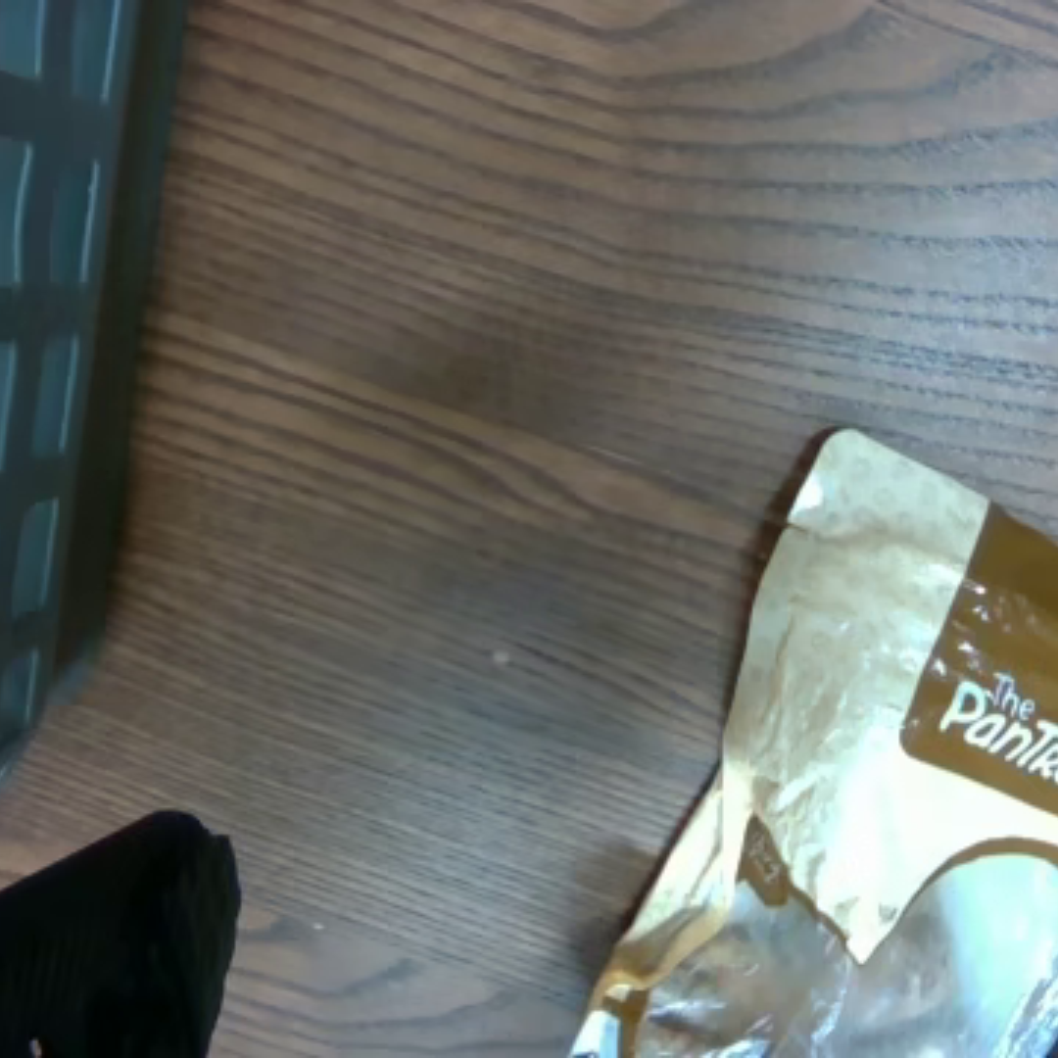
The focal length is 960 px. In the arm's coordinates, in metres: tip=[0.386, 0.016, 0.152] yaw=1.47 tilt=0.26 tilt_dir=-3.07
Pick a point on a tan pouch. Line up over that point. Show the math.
Tan pouch: pixel (994, 700)
Going straight down, the gripper lands at: (697, 542)
Offset right in the image ≈ 0.072 m
Offset up in the image ≈ -0.032 m
Image right, in the arm's axes = (cos(yaw), sin(yaw)) = (cos(1.47), sin(1.47)) = (0.101, 0.995)
Image up, in the arm's axes = (-sin(yaw), cos(yaw)) = (-0.995, 0.101)
Move = offset right × image right + offset up × image up = 0.072 × (0.101, 0.995) + (-0.032) × (-0.995, 0.101) = (0.039, 0.068) m
Target = tip + move = (0.386, 0.016) + (0.039, 0.068) = (0.425, 0.084) m
Distance to move = √(0.039² + 0.068²) = 0.078 m
Already lined up (within 0.02 m)? 0.078 ≥ 0.02, so no
